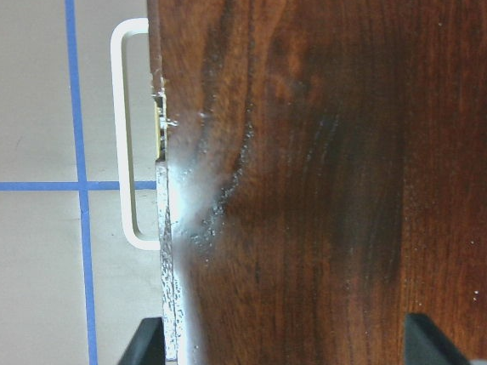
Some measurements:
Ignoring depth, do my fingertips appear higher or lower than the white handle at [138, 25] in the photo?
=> lower
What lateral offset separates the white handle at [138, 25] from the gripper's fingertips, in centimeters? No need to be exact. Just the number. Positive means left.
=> +9
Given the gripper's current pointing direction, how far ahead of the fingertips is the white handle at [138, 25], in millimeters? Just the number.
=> 132
